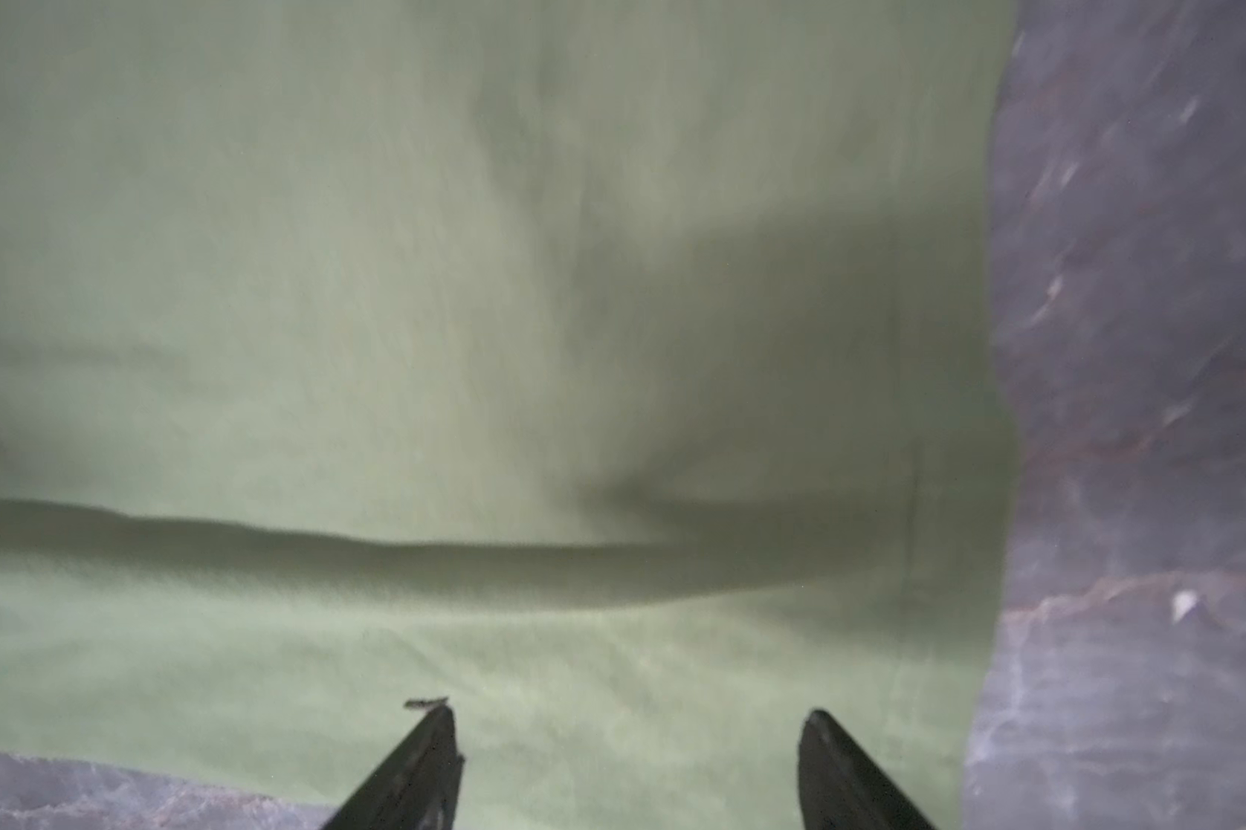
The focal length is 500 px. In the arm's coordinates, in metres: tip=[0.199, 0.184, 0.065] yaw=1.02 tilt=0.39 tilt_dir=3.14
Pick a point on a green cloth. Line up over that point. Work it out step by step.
Green cloth: pixel (471, 354)
Spot straight below the gripper: (670, 600)
Gap right in the picture ≈ -0.056 m
Gap up in the picture ≈ 0.066 m
Picture right, in the arm's axes = (cos(yaw), sin(yaw)) = (cos(1.02), sin(1.02)) = (0.523, 0.852)
Picture up, in the arm's axes = (-sin(yaw), cos(yaw)) = (-0.852, 0.523)
Move = gap right × picture right + gap up × picture up = -0.056 × (0.523, 0.852) + 0.066 × (-0.852, 0.523) = (-0.086, -0.013) m
Target = tip + move = (0.199, 0.184) + (-0.086, -0.013) = (0.113, 0.171) m
Distance to move = √((-0.086)² + (-0.013)²) = 0.087 m
Lined up to begin with (within 0.02 m)? 0.087 ≥ 0.02, so no
